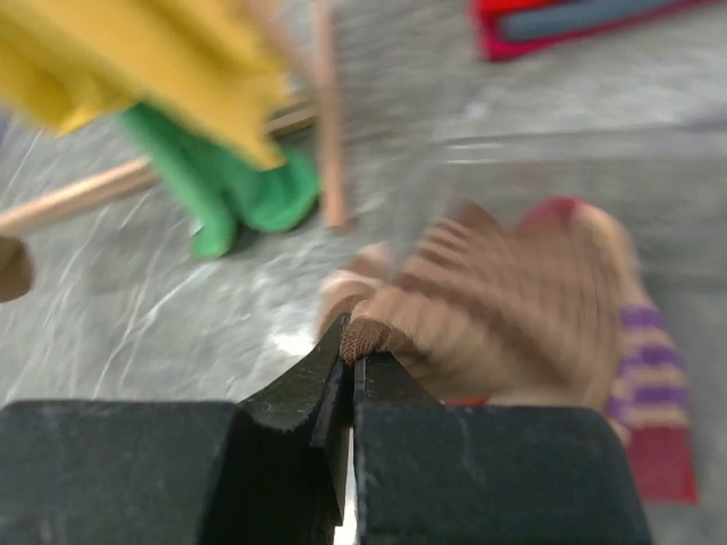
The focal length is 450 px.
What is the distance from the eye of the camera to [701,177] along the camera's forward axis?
311 millimetres

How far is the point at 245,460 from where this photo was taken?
38 mm

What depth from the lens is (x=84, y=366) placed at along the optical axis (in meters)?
0.49

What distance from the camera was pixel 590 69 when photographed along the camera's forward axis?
0.36 meters

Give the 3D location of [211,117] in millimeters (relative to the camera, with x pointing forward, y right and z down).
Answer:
(255, -92, -88)

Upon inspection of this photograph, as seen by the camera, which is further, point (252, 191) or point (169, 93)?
point (252, 191)

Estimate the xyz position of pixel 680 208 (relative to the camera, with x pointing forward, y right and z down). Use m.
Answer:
(0.310, 0.217, -0.043)

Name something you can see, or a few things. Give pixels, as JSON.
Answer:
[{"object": "brown-and-tan striped sock", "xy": [500, 307]}]

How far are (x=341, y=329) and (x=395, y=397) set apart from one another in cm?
4.7

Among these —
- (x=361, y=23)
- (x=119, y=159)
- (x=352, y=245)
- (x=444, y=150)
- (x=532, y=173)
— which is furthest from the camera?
(x=119, y=159)

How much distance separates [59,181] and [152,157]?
0.35 meters

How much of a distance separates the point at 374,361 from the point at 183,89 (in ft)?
0.70

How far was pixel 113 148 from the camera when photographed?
58.5 cm

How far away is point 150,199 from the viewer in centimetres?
52.6

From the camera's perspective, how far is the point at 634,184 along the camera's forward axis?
12.85 inches

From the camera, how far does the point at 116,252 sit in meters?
0.52

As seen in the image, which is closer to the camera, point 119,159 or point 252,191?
point 252,191

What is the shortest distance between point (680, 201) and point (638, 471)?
18.5 cm
